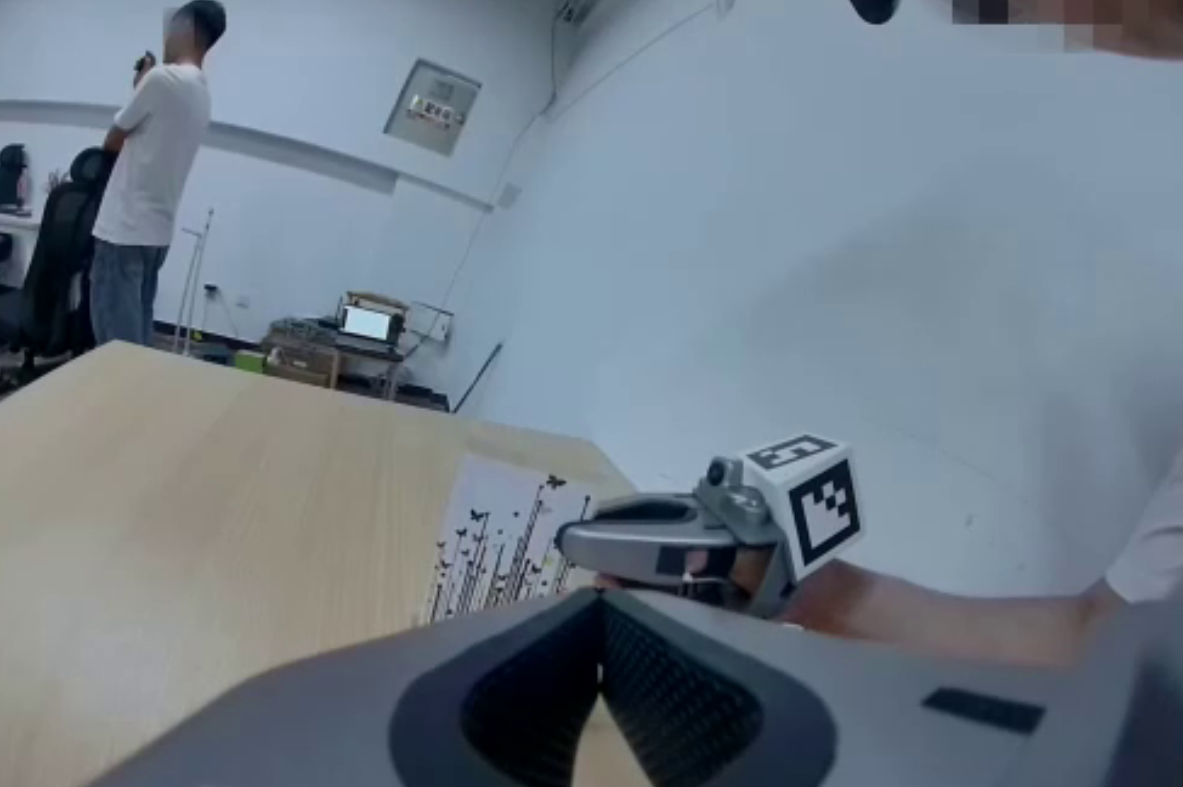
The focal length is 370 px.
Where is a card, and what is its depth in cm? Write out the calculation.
Pixel: (504, 530)
Edge pixels: (441, 533), (565, 567)
Span in the image = sqrt((565 - 441)**2 + (567 - 533)**2) = 129 px
Actual span ~ 8.0 cm
Depth = focal length * actual span / span in the image = 370 * 8.0 / 129 = 22.9 cm
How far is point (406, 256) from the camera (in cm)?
222.4
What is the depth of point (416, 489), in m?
0.458
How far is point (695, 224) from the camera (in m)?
0.762
